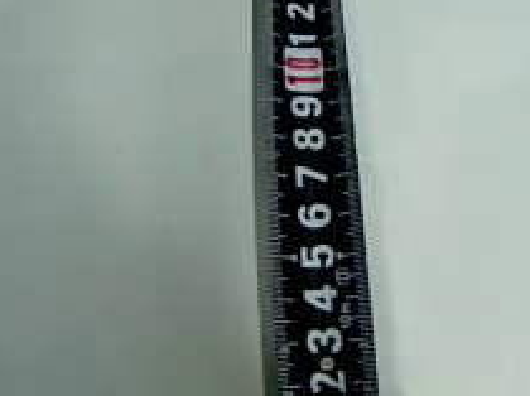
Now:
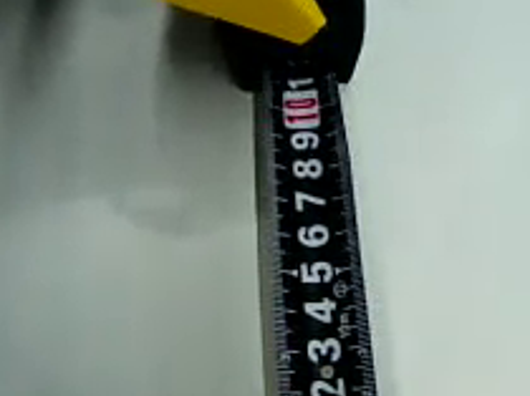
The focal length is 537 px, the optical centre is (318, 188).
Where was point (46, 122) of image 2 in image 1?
out of view
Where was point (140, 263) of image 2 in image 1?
out of view
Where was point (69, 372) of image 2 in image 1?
[90, 4]
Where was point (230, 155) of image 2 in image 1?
out of view
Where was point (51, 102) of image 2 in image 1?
out of view
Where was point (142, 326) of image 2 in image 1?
out of view
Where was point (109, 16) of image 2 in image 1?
out of view
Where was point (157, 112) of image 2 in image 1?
out of view
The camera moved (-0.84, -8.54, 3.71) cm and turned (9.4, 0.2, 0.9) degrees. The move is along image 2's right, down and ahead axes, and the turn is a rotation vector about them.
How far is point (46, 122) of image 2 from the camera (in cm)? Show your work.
Match in image 1: out of view, so can't triangulate
Estimated depth ≈ 16.9 cm
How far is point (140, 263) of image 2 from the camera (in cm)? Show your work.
Match in image 1: out of view, so can't triangulate
Estimated depth ≈ 14.6 cm
